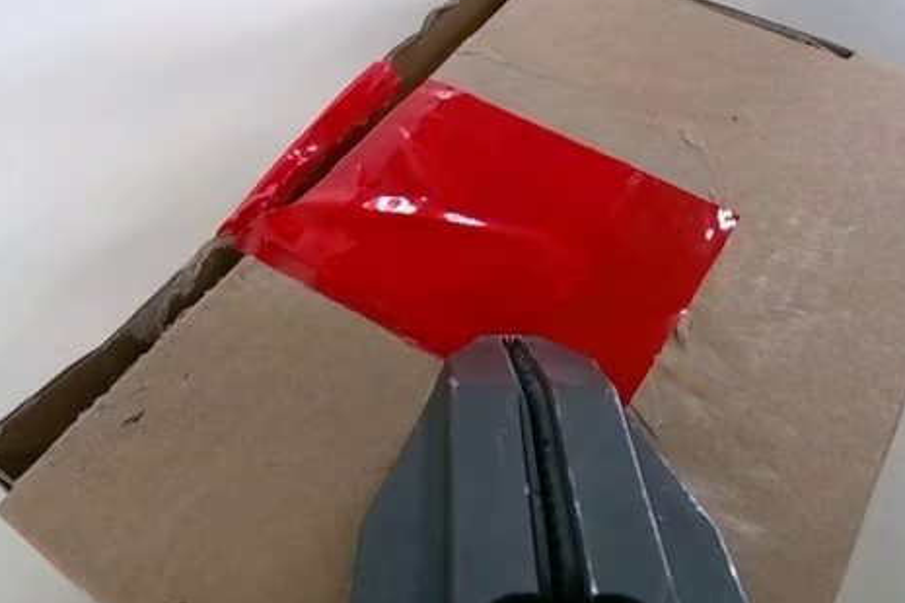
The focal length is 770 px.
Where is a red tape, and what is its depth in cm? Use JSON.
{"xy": [479, 222], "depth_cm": 11.7}
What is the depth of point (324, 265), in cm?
11.2
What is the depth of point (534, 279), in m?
0.112
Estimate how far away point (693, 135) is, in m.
0.128
